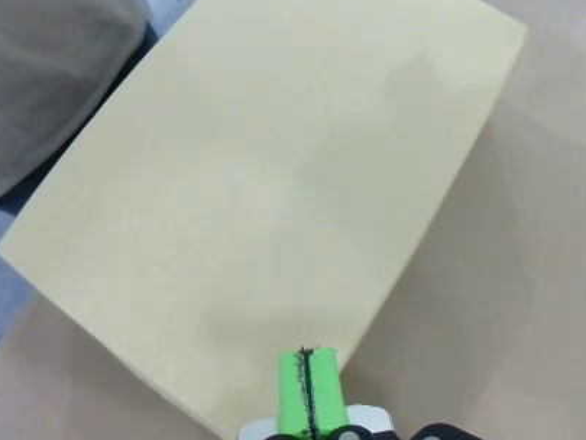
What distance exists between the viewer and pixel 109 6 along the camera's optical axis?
52.3 centimetres

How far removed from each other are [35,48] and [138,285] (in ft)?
1.061

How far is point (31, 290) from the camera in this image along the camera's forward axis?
136.6cm

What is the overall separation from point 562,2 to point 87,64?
1.764 feet

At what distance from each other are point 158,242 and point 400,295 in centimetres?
20.2

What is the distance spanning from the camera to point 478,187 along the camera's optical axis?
43.3cm

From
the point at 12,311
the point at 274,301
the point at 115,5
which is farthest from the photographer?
the point at 12,311

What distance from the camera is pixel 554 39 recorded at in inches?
18.87

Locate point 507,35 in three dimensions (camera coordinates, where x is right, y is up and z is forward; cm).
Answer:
(15.4, 13.1, 33.8)

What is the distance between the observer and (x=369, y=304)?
28.5 centimetres

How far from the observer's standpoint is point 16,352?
1.301 ft

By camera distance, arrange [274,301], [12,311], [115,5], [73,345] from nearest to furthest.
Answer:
[274,301] < [73,345] < [115,5] < [12,311]

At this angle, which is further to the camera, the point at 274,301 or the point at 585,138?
the point at 585,138

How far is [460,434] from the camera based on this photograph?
99mm

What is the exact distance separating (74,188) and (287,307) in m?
0.151

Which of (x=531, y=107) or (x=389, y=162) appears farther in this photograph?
(x=531, y=107)

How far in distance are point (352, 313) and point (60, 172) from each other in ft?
0.656

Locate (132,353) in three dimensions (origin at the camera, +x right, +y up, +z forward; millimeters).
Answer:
(-89, -75, 277)

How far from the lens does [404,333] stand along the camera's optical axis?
0.398 metres

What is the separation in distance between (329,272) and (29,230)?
0.609 feet

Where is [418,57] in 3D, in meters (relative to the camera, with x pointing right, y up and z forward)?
(0.085, 0.108, 0.333)

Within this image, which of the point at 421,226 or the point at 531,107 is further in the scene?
the point at 531,107

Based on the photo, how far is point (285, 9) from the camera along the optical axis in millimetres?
346
